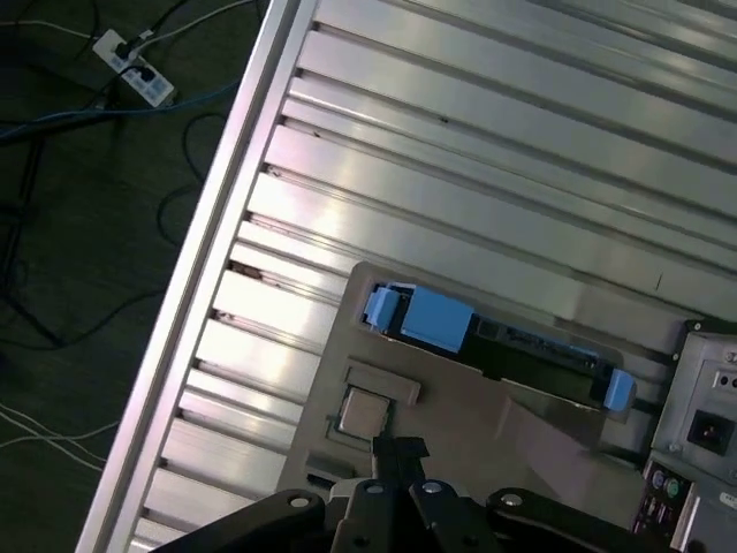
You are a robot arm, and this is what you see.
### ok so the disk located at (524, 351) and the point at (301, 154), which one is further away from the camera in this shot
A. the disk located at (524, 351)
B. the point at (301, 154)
B.

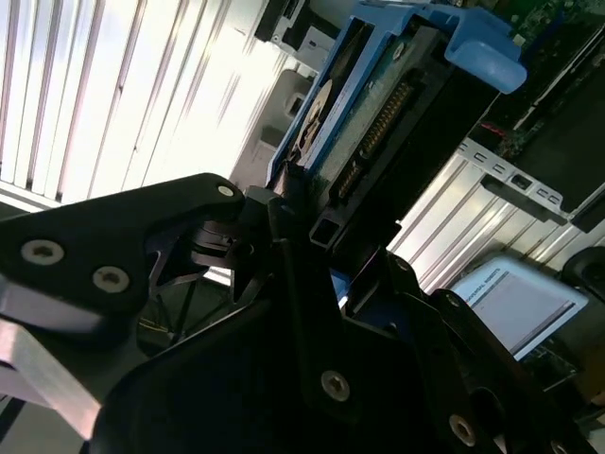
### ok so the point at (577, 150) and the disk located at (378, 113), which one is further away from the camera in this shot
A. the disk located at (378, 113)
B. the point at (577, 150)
B.

